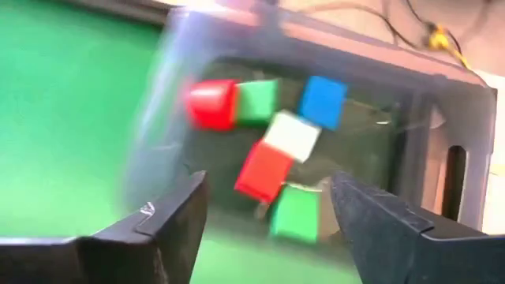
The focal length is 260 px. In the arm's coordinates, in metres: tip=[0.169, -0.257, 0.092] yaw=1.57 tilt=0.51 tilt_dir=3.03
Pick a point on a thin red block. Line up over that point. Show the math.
Thin red block: pixel (265, 170)
Where the gripper would land: (259, 182)
Gap right in the picture ≈ 0.004 m
Gap up in the picture ≈ 0.010 m
Picture right, in the arm's axes = (cos(yaw), sin(yaw)) = (cos(1.57), sin(1.57)) = (0.001, 1.000)
Picture up, in the arm's axes = (-sin(yaw), cos(yaw)) = (-1.000, 0.001)
Move = gap right × picture right + gap up × picture up = 0.004 × (0.001, 1.000) + 0.010 × (-1.000, 0.001) = (-0.010, 0.004) m
Target = tip + move = (0.169, -0.257) + (-0.010, 0.004) = (0.159, -0.253) m
Distance to move = √((-0.010)² + 0.004²) = 0.011 m
Lined up to begin with (within 0.02 m)? 0.011 < 0.02, so yes
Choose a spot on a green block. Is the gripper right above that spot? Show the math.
Green block: pixel (295, 220)
Where the gripper would land: (259, 182)
Gap right in the picture ≈ 0.028 m
Gap up in the picture ≈ -0.029 m
Picture right, in the arm's axes = (cos(yaw), sin(yaw)) = (cos(1.57), sin(1.57)) = (0.001, 1.000)
Picture up, in the arm's axes = (-sin(yaw), cos(yaw)) = (-1.000, 0.001)
Move = gap right × picture right + gap up × picture up = 0.028 × (0.001, 1.000) + (-0.029) × (-1.000, 0.001) = (0.029, 0.028) m
Target = tip + move = (0.169, -0.257) + (0.029, 0.028) = (0.198, -0.229) m
Distance to move = √(0.029² + 0.028²) = 0.040 m
Lined up (within 0.02 m)? 0.040 ≥ 0.02, so no
